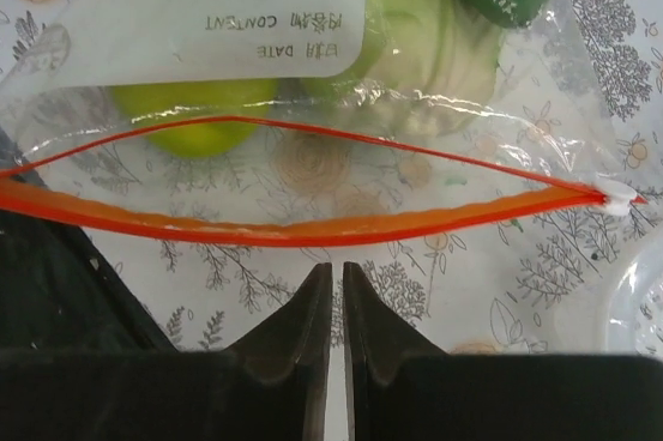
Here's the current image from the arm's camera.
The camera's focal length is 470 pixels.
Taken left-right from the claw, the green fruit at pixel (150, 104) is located 0.078 metres left.
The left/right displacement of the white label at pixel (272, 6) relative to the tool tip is 0.022 metres left.
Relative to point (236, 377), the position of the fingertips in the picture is higher.
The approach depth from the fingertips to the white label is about 0.076 metres.
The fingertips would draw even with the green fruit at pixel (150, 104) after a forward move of 0.078 metres.
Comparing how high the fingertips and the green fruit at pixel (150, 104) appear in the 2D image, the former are lower.
